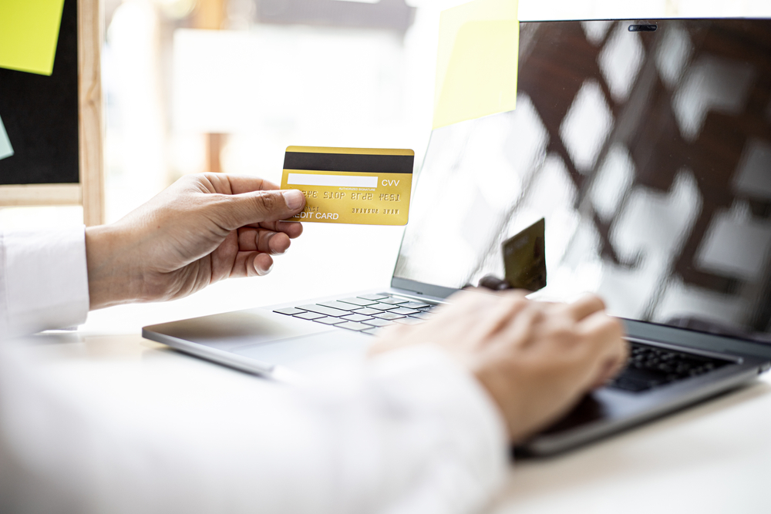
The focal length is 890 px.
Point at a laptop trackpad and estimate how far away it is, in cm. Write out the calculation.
Location: (311, 350)
Edge pixels: (232, 351), (372, 340)
Size in the image = sqrt((372 - 232)^2 + (351 - 340)^2) = 140 px
Actual size: about 7.3 cm
Distance from the camera = focal length * actual size / size in the image = 890 * 7.3 / 140 = 46.4 cm
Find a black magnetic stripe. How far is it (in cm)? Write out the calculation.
Location: (348, 162)
Edge pixels: (284, 159), (412, 164)
Size in the image = sqrt((412 - 284)^2 + (164 - 159)^2) = 128 px
Actual size: about 8.2 cm
Distance from the camera = focal length * actual size / size in the image = 890 * 8.2 / 128 = 57.0 cm
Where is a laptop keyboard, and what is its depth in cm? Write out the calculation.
Location: (415, 311)
Edge pixels: (274, 311), (727, 364)
Size in the image = sqrt((727 - 274)^2 + (364 - 311)^2) = 456 px
Actual size: about 26.6 cm
Distance from the camera = focal length * actual size / size in the image = 890 * 26.6 / 456 = 51.9 cm
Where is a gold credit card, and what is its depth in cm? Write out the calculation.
Location: (351, 183)
Edge pixels: (281, 177), (409, 189)
Size in the image = sqrt((409 - 281)^2 + (189 - 177)^2) = 129 px
Actual size: about 8.2 cm
Distance from the camera = focal length * actual size / size in the image = 890 * 8.2 / 129 = 56.6 cm
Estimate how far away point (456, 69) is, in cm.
61.1
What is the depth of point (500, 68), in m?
0.590
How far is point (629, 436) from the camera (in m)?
0.388
